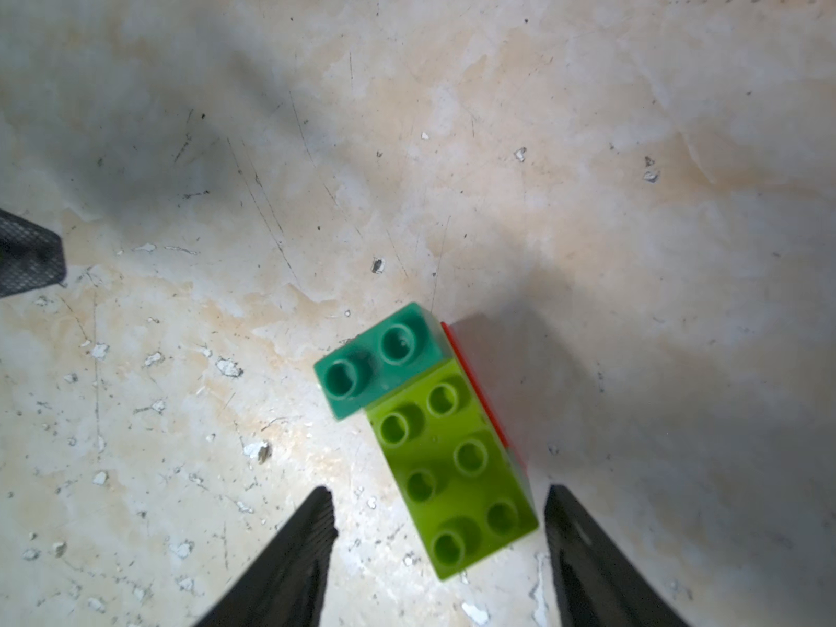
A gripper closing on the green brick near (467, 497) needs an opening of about 0.029 metres.
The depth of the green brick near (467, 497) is 0.091 metres.
